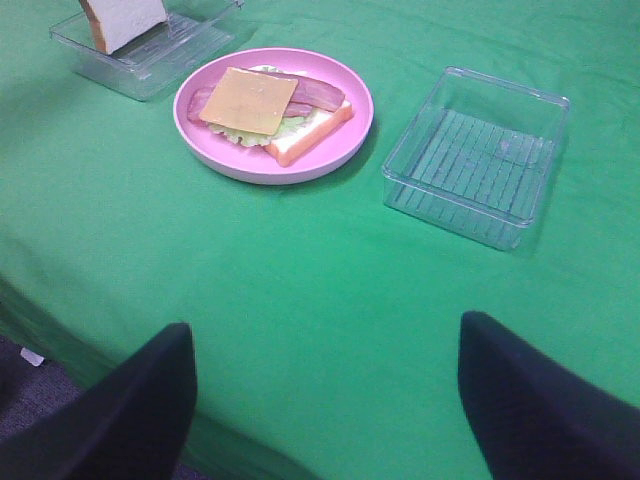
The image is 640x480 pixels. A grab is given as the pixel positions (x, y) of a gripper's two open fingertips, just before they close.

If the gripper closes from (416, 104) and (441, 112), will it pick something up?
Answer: Yes

